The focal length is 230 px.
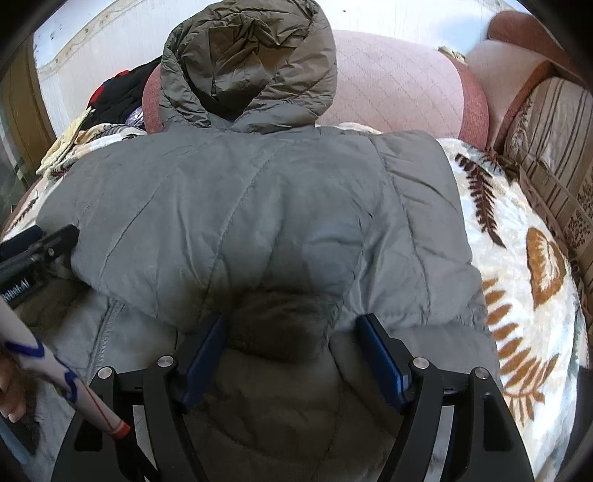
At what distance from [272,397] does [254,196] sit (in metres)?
0.10

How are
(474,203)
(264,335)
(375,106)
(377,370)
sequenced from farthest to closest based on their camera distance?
(375,106), (474,203), (264,335), (377,370)

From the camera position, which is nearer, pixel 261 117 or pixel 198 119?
pixel 261 117

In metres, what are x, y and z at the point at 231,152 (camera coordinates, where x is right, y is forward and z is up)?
(-0.037, 0.124, 0.062)

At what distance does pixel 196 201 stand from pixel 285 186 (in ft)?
0.15

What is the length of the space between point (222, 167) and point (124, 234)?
0.239 ft

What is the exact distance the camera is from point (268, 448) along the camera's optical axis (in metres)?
0.08

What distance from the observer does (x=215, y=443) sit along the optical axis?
0.249ft

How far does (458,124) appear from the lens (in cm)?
30.3

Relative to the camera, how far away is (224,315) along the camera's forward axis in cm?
10.6

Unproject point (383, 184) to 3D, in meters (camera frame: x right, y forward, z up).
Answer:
(0.062, 0.143, 0.049)

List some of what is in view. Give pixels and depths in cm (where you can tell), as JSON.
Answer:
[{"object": "striped cushion", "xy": [556, 148]}, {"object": "pink cushion", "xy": [400, 82], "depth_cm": 28.3}, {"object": "jacket", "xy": [241, 204], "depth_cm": 11.2}, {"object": "blanket", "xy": [519, 297]}]

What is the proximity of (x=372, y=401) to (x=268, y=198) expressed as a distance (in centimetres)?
11.3

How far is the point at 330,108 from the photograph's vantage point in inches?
13.40

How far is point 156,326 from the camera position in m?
0.11

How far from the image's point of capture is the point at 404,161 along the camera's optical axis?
15.7cm

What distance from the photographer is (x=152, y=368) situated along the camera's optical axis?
6.3 cm

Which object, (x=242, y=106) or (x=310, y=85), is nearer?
(x=310, y=85)
